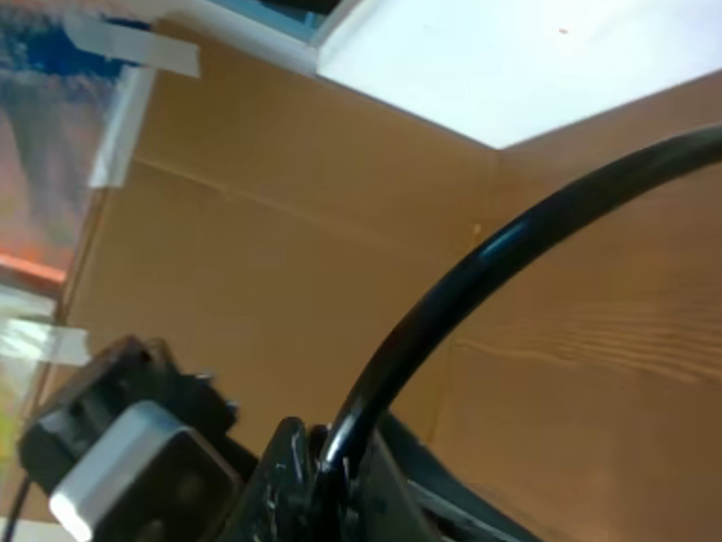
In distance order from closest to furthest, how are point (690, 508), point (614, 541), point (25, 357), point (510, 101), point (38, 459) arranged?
point (38, 459) < point (690, 508) < point (614, 541) < point (25, 357) < point (510, 101)

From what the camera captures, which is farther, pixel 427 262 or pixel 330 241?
pixel 427 262

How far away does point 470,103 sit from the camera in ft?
3.101

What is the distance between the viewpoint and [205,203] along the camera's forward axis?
87.2cm

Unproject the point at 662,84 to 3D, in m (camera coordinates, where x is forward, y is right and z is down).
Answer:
(0.772, 0.368, -0.230)

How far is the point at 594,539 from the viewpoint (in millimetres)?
685

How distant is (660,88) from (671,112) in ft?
0.141

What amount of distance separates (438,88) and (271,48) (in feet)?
0.851

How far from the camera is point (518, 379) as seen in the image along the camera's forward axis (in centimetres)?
86.8

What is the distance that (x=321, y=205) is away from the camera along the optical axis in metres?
0.949

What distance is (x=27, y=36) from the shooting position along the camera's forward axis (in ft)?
2.541

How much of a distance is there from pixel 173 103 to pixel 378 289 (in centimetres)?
42.1

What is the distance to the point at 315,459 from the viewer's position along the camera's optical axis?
0.077m

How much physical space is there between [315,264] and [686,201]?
0.497 metres

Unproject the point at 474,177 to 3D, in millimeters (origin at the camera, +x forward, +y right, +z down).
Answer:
(1069, 193, -162)

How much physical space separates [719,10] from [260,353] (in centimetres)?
69.0

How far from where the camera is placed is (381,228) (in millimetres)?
995

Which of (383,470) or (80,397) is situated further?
(80,397)

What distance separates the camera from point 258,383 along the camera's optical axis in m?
0.904

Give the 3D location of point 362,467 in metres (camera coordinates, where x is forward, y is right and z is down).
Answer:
(0.076, 0.000, 0.024)

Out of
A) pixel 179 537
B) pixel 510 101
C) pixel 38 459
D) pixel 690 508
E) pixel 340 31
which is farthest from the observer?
pixel 510 101

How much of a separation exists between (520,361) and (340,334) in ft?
0.877
